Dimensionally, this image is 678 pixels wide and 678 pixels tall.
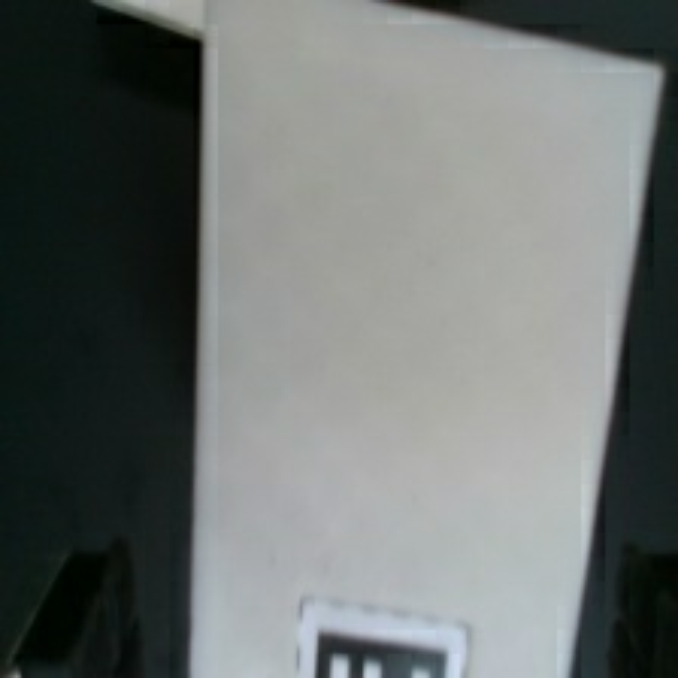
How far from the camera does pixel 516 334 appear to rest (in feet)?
0.21

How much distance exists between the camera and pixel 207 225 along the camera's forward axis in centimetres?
6.1

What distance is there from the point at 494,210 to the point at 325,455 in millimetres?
29

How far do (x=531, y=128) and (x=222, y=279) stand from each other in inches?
1.61

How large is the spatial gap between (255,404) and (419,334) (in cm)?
2.3

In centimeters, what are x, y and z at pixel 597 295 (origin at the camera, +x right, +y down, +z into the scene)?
(3.4, -0.3, 6.4)

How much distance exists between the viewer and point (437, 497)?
67 mm

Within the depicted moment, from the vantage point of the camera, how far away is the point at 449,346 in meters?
0.06

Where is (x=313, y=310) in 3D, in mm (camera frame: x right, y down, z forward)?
(-4, -2, 63)

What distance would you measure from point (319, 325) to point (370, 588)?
0.02 metres

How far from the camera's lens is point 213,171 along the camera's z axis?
60mm

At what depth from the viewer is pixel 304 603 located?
0.225ft

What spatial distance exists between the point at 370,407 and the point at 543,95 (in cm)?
3.1

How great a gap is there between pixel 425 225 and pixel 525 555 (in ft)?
0.10

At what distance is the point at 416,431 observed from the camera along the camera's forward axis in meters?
0.07

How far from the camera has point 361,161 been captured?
61 mm

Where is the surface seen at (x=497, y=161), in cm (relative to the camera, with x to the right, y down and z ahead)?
(2.0, -1.2, 6.1)

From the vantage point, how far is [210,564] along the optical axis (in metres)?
0.07
